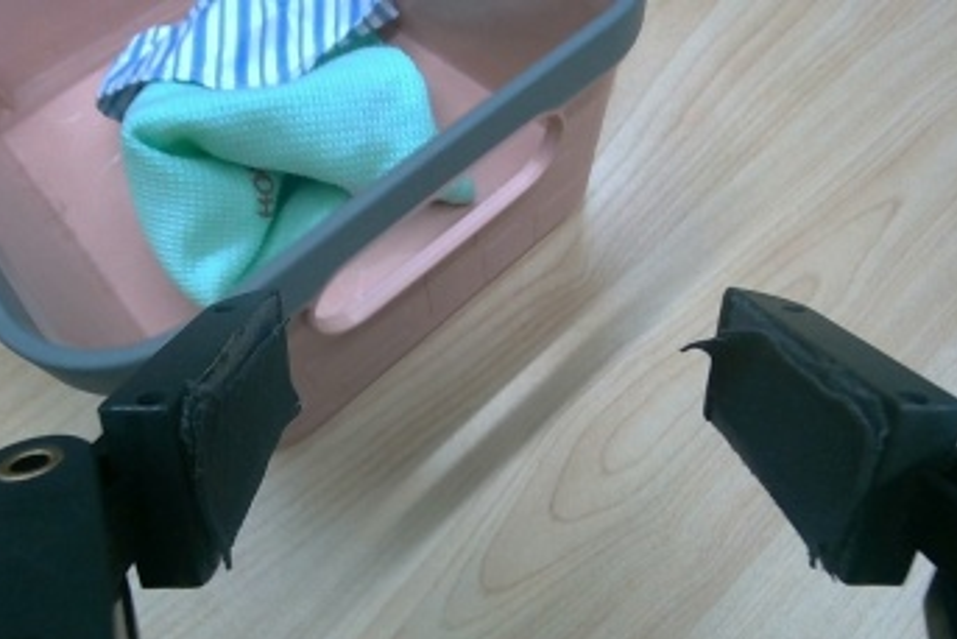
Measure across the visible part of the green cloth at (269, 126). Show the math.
Physical span ≈ 10.3 cm
Edge pixels: (143, 223), (376, 46)
Span in pixels = √((376 − 143)² + (223 − 46)²) = 293 px
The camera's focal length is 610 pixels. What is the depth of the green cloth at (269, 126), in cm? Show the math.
Depth = focal length × physical span ÷ span in pixels = 610 × 10.3 ÷ 293 = 21.4 cm
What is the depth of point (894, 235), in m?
0.216
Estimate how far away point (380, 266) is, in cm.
22.7
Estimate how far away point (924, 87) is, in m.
0.245
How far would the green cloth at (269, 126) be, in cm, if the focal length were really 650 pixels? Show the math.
Depth = focal length × physical span ÷ span in pixels = 650 × 10.3 ÷ 293 = 22.8 cm
